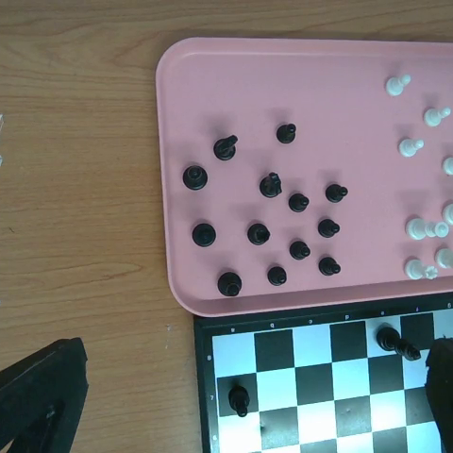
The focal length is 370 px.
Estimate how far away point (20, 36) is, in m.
0.28
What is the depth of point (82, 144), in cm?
28.6
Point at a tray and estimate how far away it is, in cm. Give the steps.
Pixel: (352, 95)
Opposite edges: (326, 40), (342, 302)
Span in pixels = √((342 − 326)² + (302 − 40)²) = 262 px
Actual span ≈ 22.1 cm
Distance from the camera = focal length × actual span ÷ span in pixels = 370 × 22.1 ÷ 262 = 31.2 cm
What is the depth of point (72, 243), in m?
0.28
